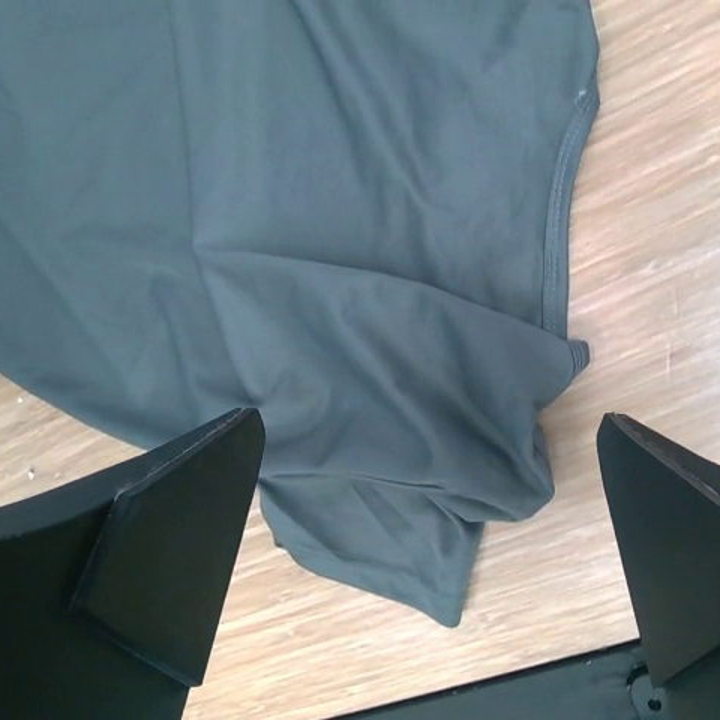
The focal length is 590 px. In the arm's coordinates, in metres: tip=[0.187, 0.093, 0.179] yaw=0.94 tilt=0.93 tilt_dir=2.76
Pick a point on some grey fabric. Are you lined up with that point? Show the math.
Grey fabric: at (287, 209)
Where the gripper would land if lowered vertically: (524, 401)
Gap right in the picture: about -0.148 m
Gap up in the picture: about 0.112 m
Picture right, in the arm's axes = (cos(yaw), sin(yaw)) = (cos(0.94), sin(0.94)) = (0.590, 0.808)
Picture up, in the arm's axes = (-sin(yaw), cos(yaw)) = (-0.808, 0.590)
Move = gap right * picture right + gap up * picture up = -0.148 * (0.590, 0.808) + 0.112 * (-0.808, 0.590) = (-0.178, -0.054) m
Target = tip + move = (0.187, 0.093) + (-0.178, -0.054) = (0.009, 0.039) m
Length of the move = sqrt((-0.178)^2 + (-0.054)^2) = 0.186 m
Lined up (within 0.02 m)? 0.186 >= 0.02, so no
